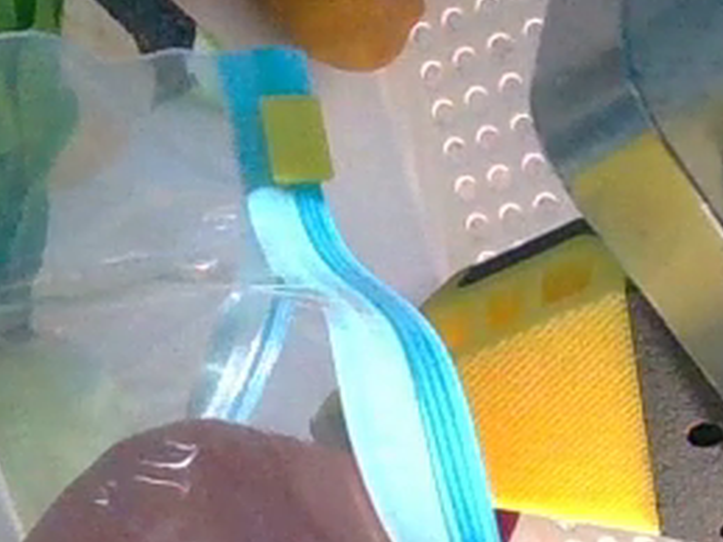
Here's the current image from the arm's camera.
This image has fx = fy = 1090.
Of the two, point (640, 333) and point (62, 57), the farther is point (62, 57).
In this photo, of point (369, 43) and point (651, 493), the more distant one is point (369, 43).
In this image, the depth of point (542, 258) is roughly 18 cm.
